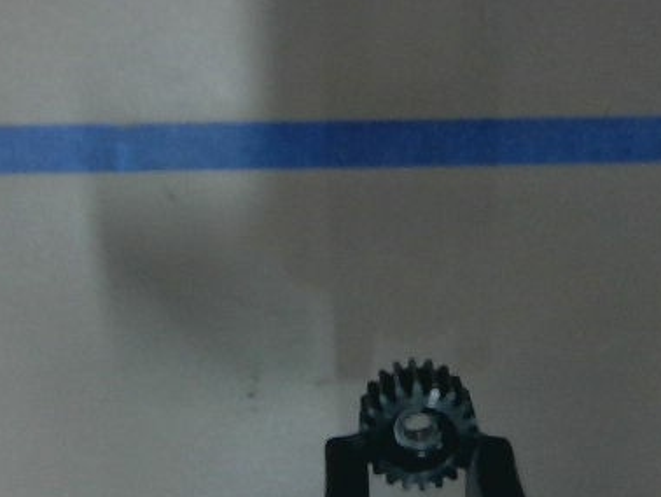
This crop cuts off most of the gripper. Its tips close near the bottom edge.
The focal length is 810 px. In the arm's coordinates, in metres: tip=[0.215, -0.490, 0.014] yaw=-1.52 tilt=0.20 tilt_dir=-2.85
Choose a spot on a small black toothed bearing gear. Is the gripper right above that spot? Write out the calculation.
Small black toothed bearing gear: at (420, 431)
Going straight down, the gripper lands at: (406, 443)
Error right in the picture ≈ 0.001 m
Error up in the picture ≈ 0.015 m
Picture right, in the arm's axes = (cos(yaw), sin(yaw)) = (cos(-1.52), sin(-1.52)) = (0.051, -0.999)
Picture up, in the arm's axes = (-sin(yaw), cos(yaw)) = (0.999, 0.051)
Move = error right · picture right + error up · picture up = 0.001 · (0.051, -0.999) + 0.015 · (0.999, 0.051) = (0.015, 0.000) m
New position = tip + move = (0.215, -0.490) + (0.015, 0.000) = (0.230, -0.490) m
Length of the move = √(0.015² + 0.000²) = 0.015 m
Lined up (within 0.02 m)? 0.015 < 0.02, so yes
